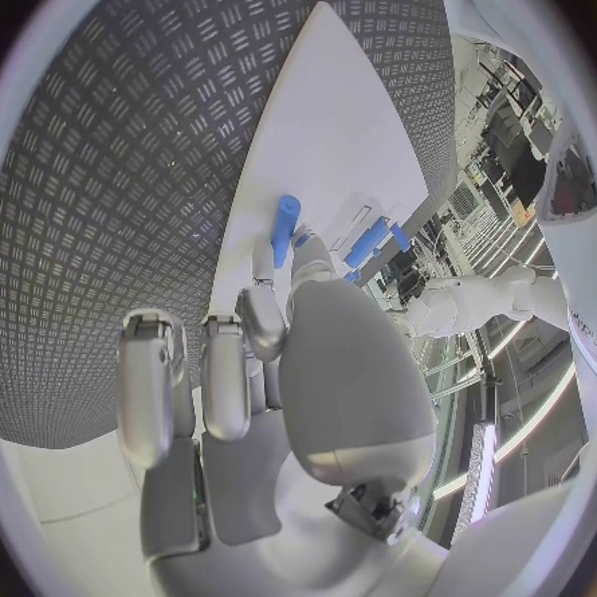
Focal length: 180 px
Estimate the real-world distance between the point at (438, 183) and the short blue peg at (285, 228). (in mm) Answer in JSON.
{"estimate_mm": 379}
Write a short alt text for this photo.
Robot hand holding a blue cylinder
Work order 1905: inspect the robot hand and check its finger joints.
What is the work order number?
1905
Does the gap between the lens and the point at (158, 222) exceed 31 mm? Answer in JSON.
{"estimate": true}
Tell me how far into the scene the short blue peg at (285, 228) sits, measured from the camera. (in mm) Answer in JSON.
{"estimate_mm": 115}
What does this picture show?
A grey and white robot hand holds a small blue cylinder over a white surface, with other blue pieces nearby and a bright workspace in the background.
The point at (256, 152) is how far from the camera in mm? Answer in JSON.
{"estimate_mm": 76}
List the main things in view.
Robot hand, blue cylinder, other blue pieces, white surface, dark textured surface, robot arm, strip lights
